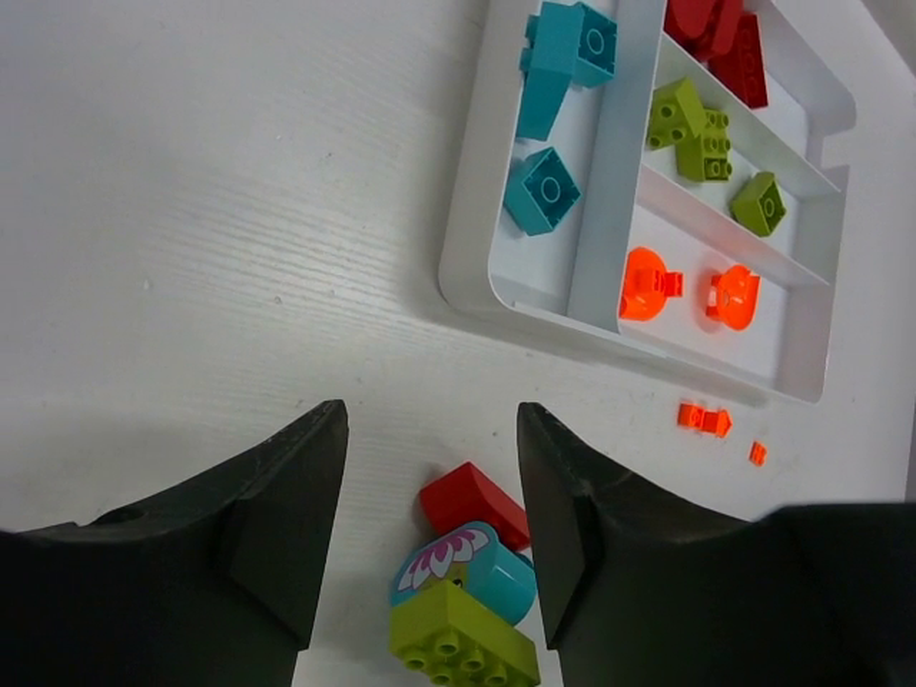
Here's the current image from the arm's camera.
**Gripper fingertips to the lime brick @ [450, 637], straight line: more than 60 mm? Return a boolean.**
True

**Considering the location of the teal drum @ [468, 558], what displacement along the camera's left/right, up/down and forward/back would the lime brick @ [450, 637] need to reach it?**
Right 8 mm / up 17 mm / forward 34 mm

